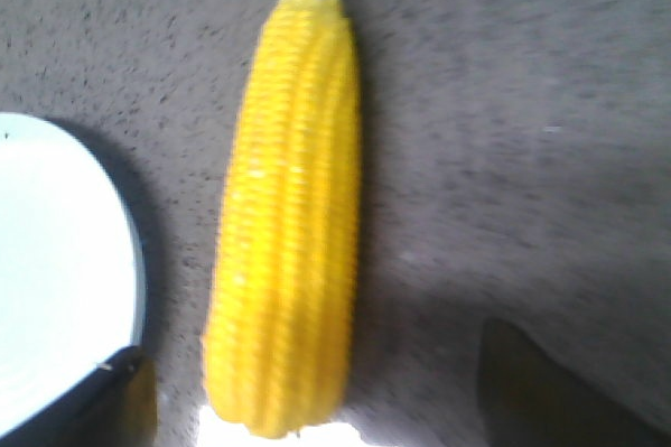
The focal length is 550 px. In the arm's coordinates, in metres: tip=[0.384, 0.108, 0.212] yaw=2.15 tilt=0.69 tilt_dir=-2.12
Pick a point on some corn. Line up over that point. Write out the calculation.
Corn: at (276, 342)
Spot straight below the gripper: (410, 376)
Offset right in the image ≈ -0.034 m
Offset up in the image ≈ 0.012 m
Image right, in the arm's axes = (cos(yaw), sin(yaw)) = (cos(2.15), sin(2.15)) = (-0.547, 0.837)
Image up, in the arm's axes = (-sin(yaw), cos(yaw)) = (-0.837, -0.547)
Move = offset right × image right + offset up × image up = -0.034 × (-0.547, 0.837) + 0.012 × (-0.837, -0.547) = (0.009, -0.035) m
New position = tip + move = (0.384, 0.108) + (0.009, -0.035) = (0.393, 0.073) m
Distance to move = √(0.009² + (-0.035)²) = 0.036 m
Already lined up (within 0.02 m)? 0.036 ≥ 0.02, so no
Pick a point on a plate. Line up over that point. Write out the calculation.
Plate: at (49, 282)
Spot straight below the gripper: (410, 376)
Offset right in the image ≈ -0.163 m
Offset up in the image ≈ 0.046 m
Image right, in the arm's axes = (cos(yaw), sin(yaw)) = (cos(2.15), sin(2.15)) = (-0.547, 0.837)
Image up, in the arm's axes = (-sin(yaw), cos(yaw)) = (-0.837, -0.547)
Move = offset right × image right + offset up × image up = -0.163 × (-0.547, 0.837) + 0.046 × (-0.837, -0.547) = (0.051, -0.162) m
New position = tip + move = (0.384, 0.108) + (0.051, -0.162) = (0.435, -0.054) m
Distance to move = √(0.051² + (-0.162)²) = 0.170 m
Already lined up (within 0.02 m)? 0.170 ≥ 0.02, so no
